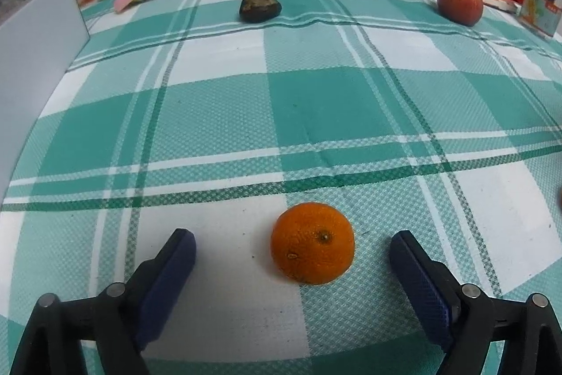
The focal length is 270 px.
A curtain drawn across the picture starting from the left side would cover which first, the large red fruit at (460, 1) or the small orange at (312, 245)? the small orange
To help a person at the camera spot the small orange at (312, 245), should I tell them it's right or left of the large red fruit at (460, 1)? left
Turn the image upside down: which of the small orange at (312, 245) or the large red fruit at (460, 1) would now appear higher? the small orange
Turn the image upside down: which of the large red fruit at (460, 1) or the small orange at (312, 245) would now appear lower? the large red fruit
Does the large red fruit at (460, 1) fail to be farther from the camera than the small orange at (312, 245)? no
